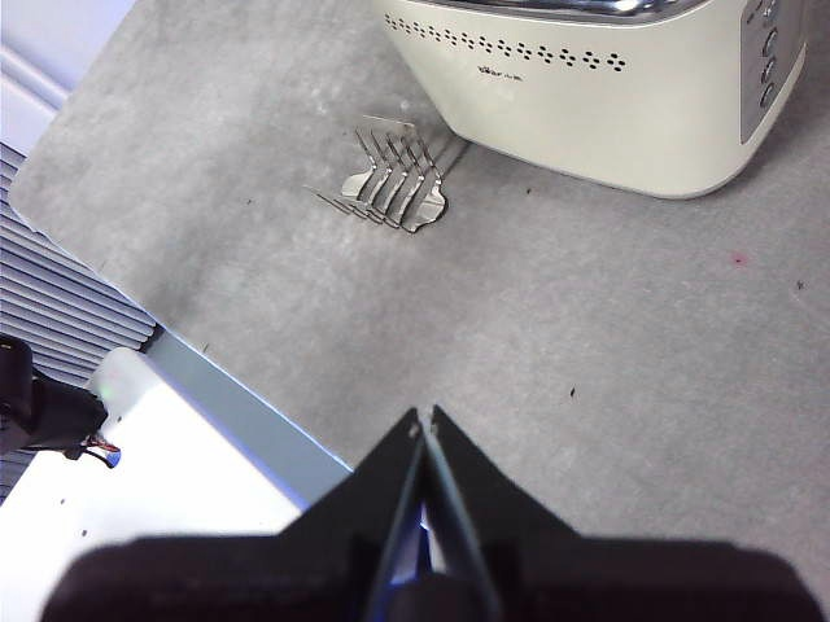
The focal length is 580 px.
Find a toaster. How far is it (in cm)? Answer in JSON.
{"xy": [598, 91], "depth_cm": 31.9}
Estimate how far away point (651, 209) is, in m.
0.413
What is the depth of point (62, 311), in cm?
142.3
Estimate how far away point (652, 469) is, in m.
0.353
